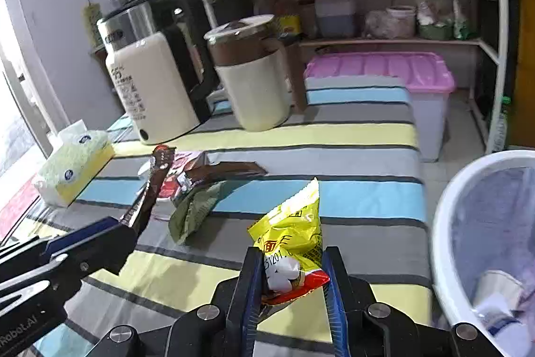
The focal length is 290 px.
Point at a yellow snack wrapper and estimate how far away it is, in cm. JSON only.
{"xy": [287, 236], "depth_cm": 11.9}
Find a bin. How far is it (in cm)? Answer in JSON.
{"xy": [510, 204], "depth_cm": 25.1}
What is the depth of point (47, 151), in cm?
107.7
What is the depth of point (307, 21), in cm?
114.5
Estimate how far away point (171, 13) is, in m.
0.346
